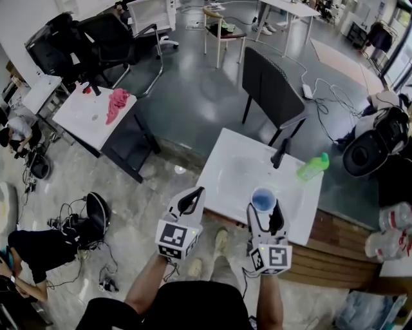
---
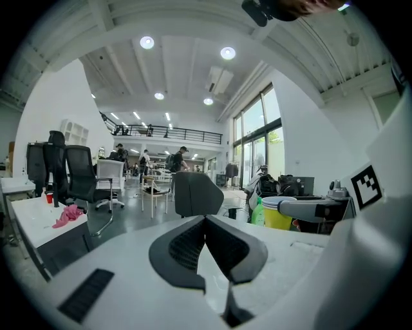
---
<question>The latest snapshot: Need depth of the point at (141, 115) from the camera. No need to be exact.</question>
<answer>5.4m</answer>
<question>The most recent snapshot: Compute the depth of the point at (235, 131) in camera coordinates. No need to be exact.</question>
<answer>5.5m</answer>
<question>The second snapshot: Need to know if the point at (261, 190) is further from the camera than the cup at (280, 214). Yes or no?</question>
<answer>yes</answer>
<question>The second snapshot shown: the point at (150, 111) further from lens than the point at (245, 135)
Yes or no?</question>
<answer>yes</answer>
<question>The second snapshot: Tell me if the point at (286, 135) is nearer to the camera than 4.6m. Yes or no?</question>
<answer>yes</answer>
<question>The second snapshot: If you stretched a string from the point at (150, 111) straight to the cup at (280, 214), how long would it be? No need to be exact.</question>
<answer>7.3m</answer>
